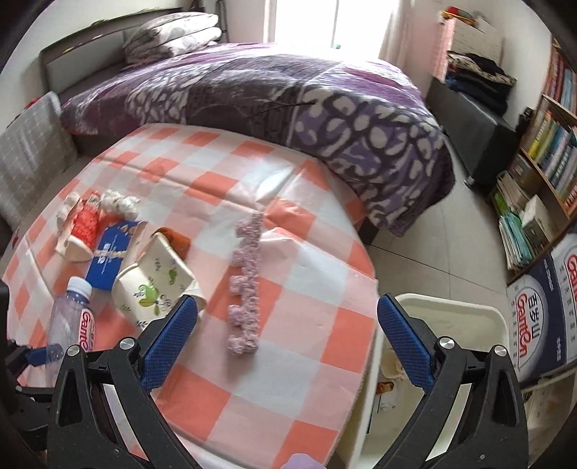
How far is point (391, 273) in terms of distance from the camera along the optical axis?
0.52 meters

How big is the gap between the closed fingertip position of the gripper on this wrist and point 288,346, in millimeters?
73

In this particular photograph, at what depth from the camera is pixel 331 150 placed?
361 mm

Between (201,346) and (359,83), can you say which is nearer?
(201,346)

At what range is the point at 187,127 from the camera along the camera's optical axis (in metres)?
0.40

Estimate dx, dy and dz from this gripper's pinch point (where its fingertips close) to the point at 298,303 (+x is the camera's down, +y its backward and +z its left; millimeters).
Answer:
(26, -69, -8)

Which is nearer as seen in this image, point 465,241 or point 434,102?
point 465,241

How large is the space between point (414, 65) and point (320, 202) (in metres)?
2.26

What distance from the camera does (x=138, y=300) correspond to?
0.15 meters

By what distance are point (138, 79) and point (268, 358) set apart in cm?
91.3

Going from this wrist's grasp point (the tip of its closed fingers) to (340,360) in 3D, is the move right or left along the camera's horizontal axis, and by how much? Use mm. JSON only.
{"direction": "right", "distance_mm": 43}

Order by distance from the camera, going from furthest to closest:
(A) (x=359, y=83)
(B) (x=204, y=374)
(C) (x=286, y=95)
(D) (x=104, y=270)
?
(A) (x=359, y=83) > (C) (x=286, y=95) > (D) (x=104, y=270) > (B) (x=204, y=374)

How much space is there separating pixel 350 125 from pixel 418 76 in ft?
6.96

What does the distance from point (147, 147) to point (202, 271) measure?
0.31 m

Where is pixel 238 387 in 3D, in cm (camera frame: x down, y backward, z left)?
(12.5, -14.9, 4.1)

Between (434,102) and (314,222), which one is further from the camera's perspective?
(434,102)

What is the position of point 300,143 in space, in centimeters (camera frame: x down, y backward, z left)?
(-16.7, -37.6, -2.1)

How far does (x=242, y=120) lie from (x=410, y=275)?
0.55 m

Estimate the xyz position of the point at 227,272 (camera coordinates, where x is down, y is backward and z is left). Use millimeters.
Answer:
(36, -208, 59)

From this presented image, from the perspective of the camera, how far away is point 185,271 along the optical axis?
16.8 centimetres

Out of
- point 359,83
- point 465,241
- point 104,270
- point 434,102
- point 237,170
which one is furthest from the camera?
point 434,102

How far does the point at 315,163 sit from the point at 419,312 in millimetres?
269

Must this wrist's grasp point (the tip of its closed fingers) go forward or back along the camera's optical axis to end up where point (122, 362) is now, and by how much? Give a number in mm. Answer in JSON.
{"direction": "back", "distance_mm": 79}

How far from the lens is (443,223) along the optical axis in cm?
64.9

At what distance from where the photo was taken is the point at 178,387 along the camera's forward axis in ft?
0.46

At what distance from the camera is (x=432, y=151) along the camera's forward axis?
0.32 metres

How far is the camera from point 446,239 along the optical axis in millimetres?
607
